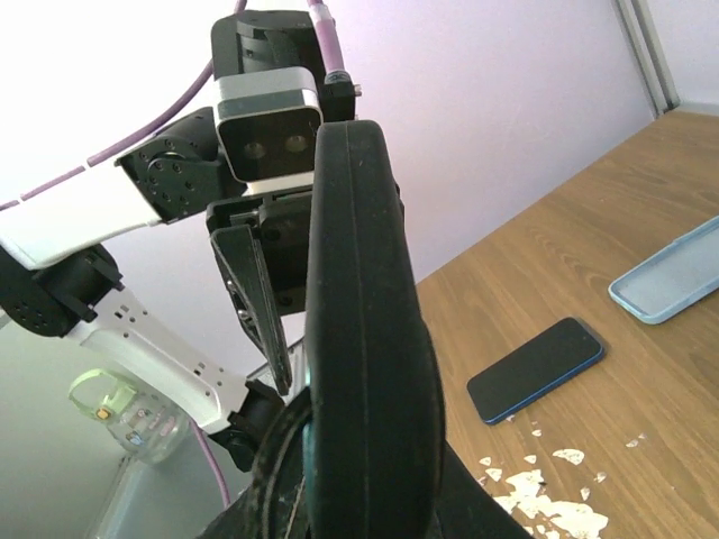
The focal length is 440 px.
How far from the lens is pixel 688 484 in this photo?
0.325 m

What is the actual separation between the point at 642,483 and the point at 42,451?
3.741 ft

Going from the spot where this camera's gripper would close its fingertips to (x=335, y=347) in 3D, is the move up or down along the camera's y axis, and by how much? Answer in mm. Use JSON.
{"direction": "up", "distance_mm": 23}

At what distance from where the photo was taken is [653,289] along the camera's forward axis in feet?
1.514

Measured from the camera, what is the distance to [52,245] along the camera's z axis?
0.383 metres

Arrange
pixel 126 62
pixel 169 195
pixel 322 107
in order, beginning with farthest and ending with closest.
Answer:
1. pixel 126 62
2. pixel 169 195
3. pixel 322 107

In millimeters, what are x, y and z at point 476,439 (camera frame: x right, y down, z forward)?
(123, 179, 466)

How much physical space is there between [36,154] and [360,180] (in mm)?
811

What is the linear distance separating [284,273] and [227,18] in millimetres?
149

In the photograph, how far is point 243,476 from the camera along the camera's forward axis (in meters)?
0.670

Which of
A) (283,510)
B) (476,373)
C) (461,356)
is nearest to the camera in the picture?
(283,510)

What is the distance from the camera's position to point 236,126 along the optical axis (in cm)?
17.7

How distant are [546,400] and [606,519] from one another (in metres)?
0.125

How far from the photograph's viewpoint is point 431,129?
727mm

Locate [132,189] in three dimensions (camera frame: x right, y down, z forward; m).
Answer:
(-0.169, -0.060, 0.321)

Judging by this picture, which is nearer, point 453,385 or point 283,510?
point 283,510

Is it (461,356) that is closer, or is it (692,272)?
(692,272)

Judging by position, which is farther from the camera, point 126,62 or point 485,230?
point 485,230

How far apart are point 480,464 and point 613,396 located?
144 mm

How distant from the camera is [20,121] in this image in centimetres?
66.3

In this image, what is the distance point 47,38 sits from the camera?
0.619 m

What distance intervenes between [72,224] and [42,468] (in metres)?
0.919

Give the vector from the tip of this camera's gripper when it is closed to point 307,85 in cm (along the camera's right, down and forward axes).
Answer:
(-2.2, -10.8, 8.3)

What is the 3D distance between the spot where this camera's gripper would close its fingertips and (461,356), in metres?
0.503

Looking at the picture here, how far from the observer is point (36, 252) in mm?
390

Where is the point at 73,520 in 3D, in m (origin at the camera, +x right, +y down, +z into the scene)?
(-0.697, 0.604, 1.054)

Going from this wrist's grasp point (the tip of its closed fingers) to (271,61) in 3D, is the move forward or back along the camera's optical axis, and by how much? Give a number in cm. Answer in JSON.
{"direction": "forward", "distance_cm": 14.5}
